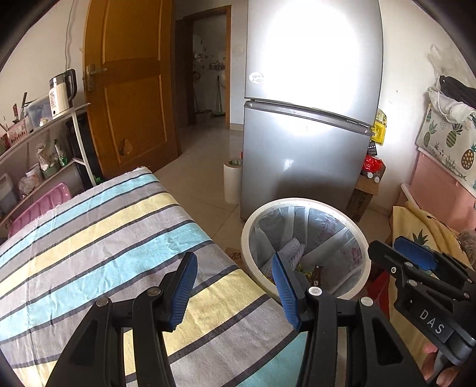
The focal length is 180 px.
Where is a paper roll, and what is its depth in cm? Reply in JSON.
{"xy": [232, 168], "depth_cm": 96.9}
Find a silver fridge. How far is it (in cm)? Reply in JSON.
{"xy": [306, 113], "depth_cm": 52.8}
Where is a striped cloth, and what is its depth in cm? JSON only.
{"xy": [113, 241], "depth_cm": 22.6}
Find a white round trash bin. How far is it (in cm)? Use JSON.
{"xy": [309, 234], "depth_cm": 41.4}
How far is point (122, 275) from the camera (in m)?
0.185
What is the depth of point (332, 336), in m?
0.047
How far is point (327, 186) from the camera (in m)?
0.643
